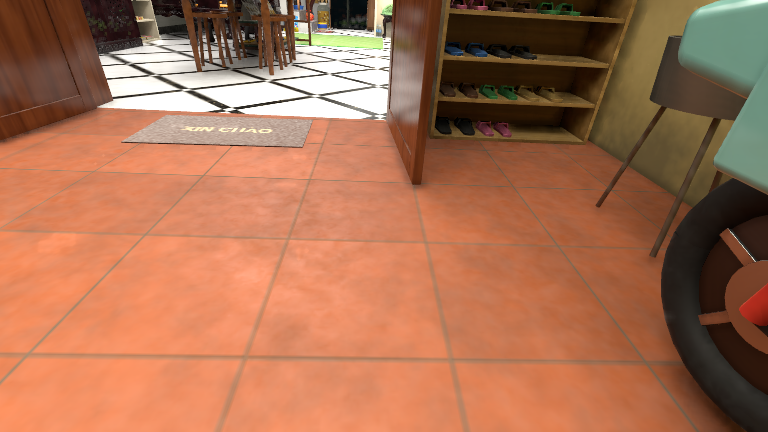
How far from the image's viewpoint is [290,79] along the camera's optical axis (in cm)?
300.4

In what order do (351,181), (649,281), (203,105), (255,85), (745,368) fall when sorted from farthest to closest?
1. (255,85)
2. (203,105)
3. (351,181)
4. (649,281)
5. (745,368)

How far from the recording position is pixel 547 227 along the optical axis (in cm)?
115.4

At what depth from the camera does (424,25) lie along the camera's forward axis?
112.4cm

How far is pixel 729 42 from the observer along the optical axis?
0.48 meters

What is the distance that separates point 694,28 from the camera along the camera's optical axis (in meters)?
0.54

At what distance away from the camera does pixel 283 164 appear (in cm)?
147.7

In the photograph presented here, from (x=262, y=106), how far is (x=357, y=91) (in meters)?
0.80

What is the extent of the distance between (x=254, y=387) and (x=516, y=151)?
1565mm

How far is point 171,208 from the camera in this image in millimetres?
1135

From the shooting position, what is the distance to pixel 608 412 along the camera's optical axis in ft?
2.05

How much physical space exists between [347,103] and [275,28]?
134.1 centimetres

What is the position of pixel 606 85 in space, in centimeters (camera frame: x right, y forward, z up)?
(109.1, 174.3, 64.0)

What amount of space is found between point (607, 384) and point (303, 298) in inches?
25.26

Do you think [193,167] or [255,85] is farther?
[255,85]

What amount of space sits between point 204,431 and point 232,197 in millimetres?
802

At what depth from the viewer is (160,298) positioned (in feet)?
2.63

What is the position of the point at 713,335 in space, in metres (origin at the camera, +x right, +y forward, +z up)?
(0.584, 0.630, -0.212)

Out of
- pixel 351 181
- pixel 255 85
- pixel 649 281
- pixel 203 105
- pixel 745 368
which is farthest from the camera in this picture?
pixel 255 85

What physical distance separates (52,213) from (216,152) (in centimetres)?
61.1

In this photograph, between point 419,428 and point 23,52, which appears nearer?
point 419,428

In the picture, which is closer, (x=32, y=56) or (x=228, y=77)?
(x=32, y=56)

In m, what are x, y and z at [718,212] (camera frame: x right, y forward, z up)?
(0.569, 0.605, 0.006)
